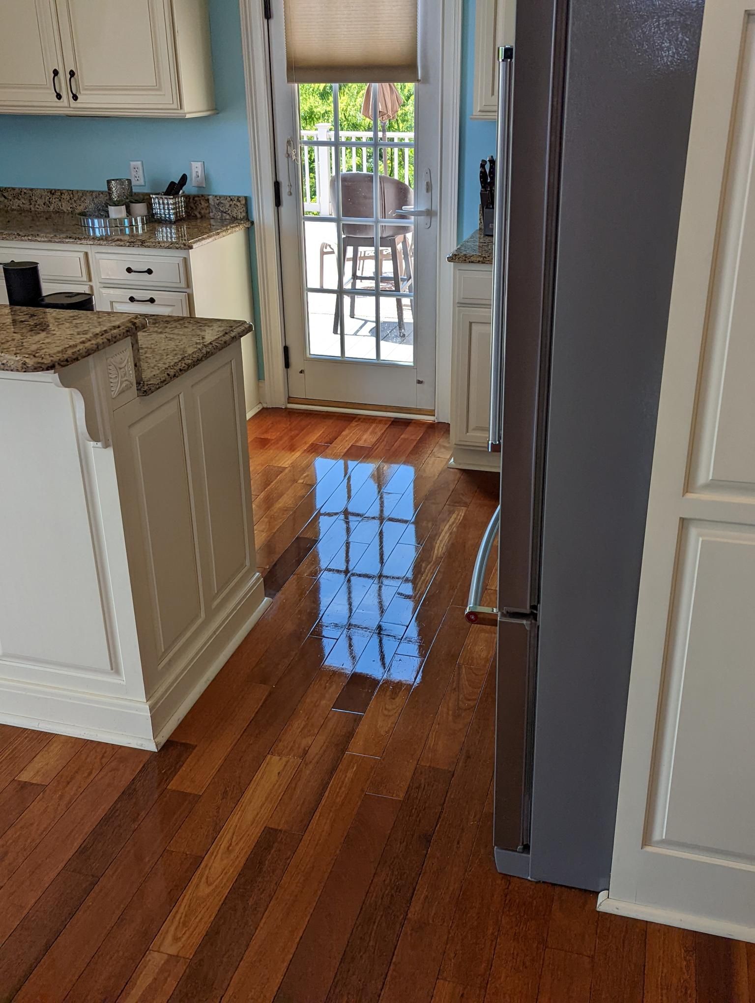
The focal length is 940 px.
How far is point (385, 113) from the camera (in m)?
4.13
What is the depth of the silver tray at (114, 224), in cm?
425.8
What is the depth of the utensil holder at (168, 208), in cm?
437.1
